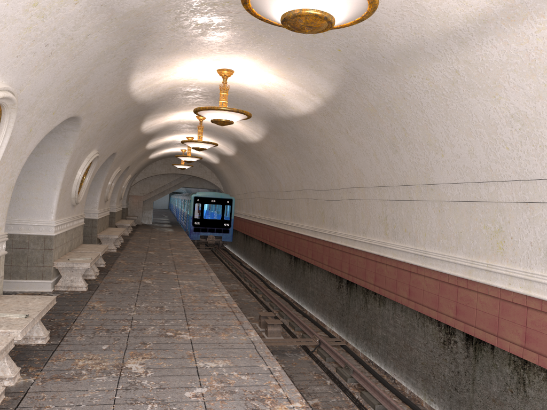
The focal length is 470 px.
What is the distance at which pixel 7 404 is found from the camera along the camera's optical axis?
3859 millimetres

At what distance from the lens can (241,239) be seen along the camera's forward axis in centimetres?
2268

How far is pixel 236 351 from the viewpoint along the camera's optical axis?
559 cm

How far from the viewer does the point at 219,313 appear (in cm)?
742

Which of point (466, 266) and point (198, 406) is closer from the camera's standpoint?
point (198, 406)

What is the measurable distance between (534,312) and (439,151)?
7.37 ft

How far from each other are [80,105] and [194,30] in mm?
1929

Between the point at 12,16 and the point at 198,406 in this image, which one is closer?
the point at 12,16

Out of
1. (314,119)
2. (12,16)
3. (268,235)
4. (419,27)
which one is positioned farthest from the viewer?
(268,235)

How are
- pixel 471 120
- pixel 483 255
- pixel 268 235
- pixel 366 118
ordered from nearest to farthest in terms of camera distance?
1. pixel 471 120
2. pixel 483 255
3. pixel 366 118
4. pixel 268 235

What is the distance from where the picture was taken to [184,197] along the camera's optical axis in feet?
96.3

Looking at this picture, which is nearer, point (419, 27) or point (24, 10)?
point (24, 10)

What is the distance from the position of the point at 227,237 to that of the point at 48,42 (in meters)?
19.6

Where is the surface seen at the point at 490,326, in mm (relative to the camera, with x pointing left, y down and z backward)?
(-2539, 1425, -5553)

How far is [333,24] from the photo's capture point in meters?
3.45

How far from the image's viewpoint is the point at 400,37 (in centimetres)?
512

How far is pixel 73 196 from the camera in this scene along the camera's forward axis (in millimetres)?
9417

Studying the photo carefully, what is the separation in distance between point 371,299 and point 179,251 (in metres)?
8.31

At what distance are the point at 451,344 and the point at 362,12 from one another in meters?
4.73

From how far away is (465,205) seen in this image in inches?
236

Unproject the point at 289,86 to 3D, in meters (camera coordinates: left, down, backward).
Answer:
(-0.27, -2.06, -8.24)

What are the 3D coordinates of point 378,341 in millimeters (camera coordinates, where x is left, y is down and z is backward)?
(-1875, 2448, -8464)

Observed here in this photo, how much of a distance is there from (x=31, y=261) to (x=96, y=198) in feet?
20.0
